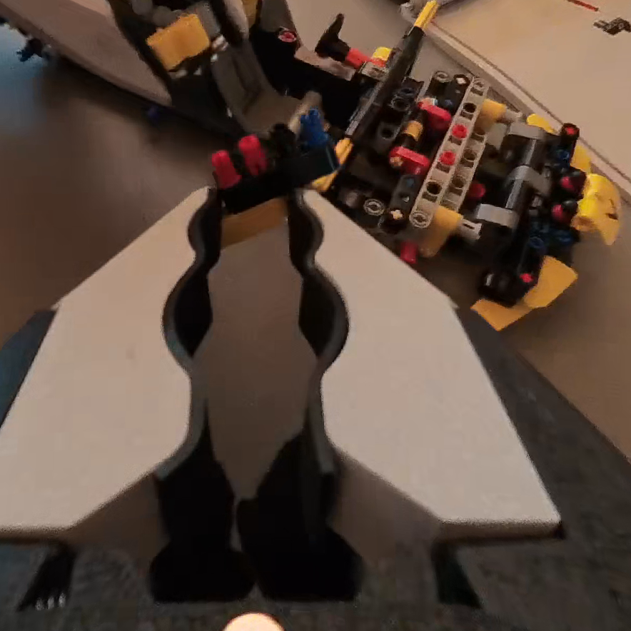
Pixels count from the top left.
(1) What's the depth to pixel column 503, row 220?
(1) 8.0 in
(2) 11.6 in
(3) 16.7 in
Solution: (1) 8.0 in
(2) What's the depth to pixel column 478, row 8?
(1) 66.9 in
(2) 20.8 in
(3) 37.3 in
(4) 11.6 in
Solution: (4) 11.6 in
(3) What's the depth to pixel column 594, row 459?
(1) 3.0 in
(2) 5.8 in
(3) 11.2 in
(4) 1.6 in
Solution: (1) 3.0 in
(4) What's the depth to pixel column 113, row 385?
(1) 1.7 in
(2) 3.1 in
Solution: (2) 3.1 in
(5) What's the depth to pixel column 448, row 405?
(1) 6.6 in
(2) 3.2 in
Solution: (2) 3.2 in
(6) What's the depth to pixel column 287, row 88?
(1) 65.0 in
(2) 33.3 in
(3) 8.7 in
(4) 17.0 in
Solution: (3) 8.7 in
